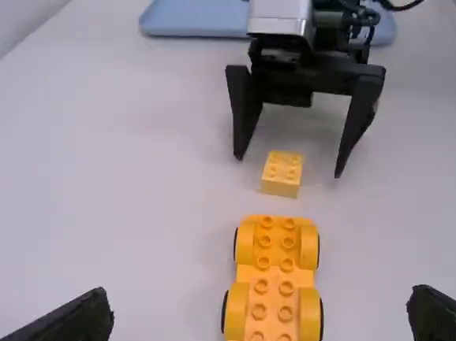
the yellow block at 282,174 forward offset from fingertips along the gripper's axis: 0.17 metres.
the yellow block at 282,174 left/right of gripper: Right.
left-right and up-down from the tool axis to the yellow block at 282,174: Right: 0.02 metres / down: 0.03 metres.
